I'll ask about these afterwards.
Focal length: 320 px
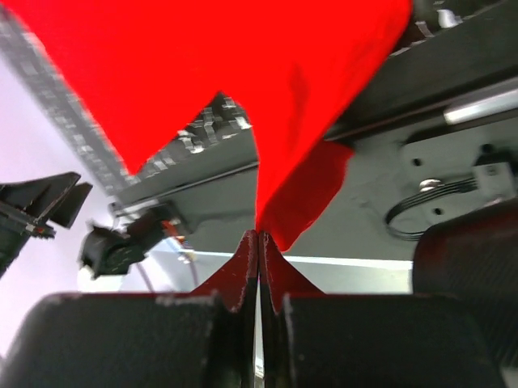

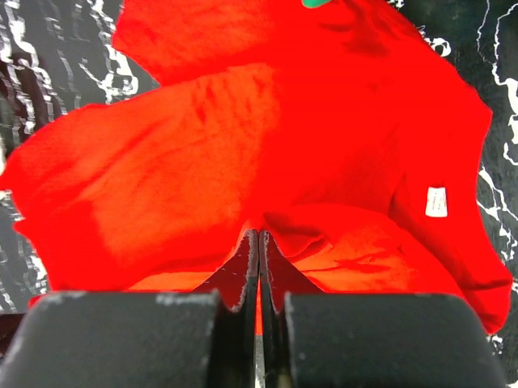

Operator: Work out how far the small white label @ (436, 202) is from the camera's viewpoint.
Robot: 28.0 cm
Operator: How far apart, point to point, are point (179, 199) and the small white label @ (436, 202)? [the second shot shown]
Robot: 27.7 cm
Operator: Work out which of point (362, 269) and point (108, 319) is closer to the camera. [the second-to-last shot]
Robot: point (108, 319)
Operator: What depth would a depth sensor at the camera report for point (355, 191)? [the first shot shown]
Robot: 26.9 cm
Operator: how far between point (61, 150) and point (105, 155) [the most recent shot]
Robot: 8.0 cm
